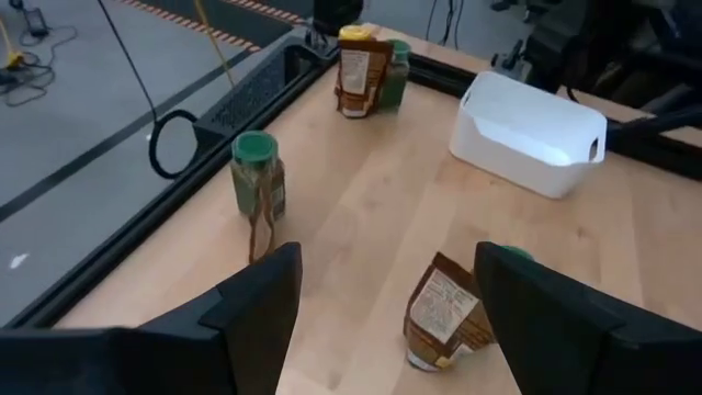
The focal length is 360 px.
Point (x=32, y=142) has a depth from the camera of 157.1 centimeters.
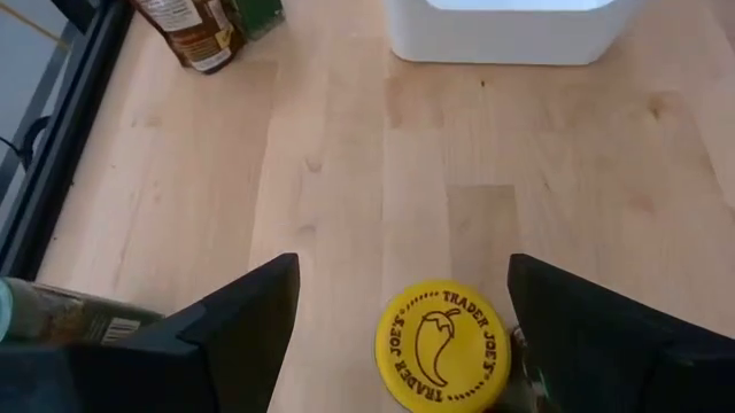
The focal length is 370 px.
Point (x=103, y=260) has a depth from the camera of 26.9 centimeters.
